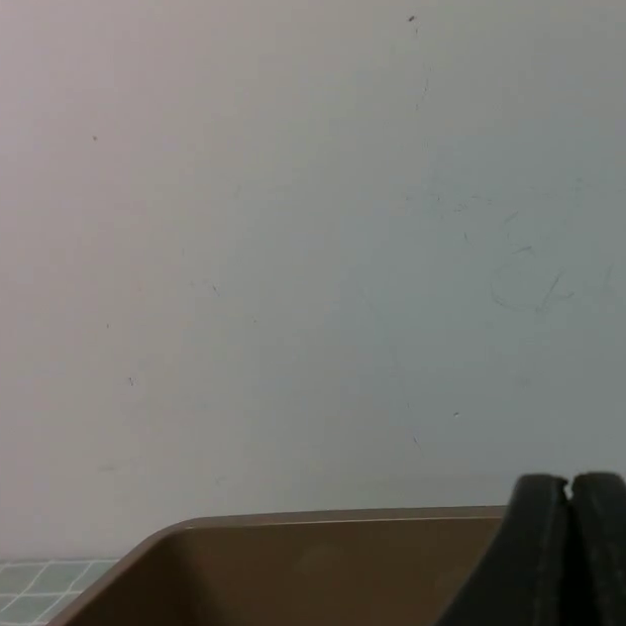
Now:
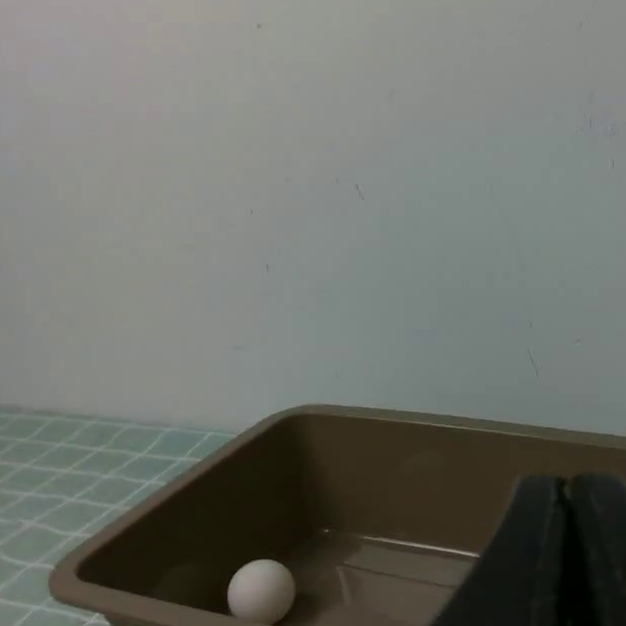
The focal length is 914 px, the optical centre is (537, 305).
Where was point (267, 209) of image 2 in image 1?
[125, 325]
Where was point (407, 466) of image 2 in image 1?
[299, 569]
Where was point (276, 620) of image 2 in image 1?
out of view
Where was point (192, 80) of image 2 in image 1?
[32, 205]
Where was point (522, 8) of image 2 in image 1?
[359, 104]
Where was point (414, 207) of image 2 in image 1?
[277, 305]
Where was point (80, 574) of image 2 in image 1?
out of view
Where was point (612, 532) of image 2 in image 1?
on the gripper
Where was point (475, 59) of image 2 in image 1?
[319, 156]
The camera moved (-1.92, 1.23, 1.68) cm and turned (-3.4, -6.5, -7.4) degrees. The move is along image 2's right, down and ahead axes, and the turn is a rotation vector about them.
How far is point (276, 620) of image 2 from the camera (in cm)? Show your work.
Match in image 1: out of view, so can't triangulate
Depth by eye ≈ 57.3 cm
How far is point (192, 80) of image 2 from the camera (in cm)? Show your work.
Match in image 1: (32, 205)
Lens distortion: small
Without the rotation = (32, 205) rotated by (3.4, 6.5, 7.4) degrees = (175, 101)
Shift in y = 101 - 80 = 21 px
Pixels from centre = 101 - 305 = -204 px
Depth = (focal length × move down - pixels from centre × move ahead) / shift = (914 × 1.23 - (-204) × 1.68) / 21 = (1124.22 - (-342.72)) / 21 = 1466.94 / 21 = 69.9 cm
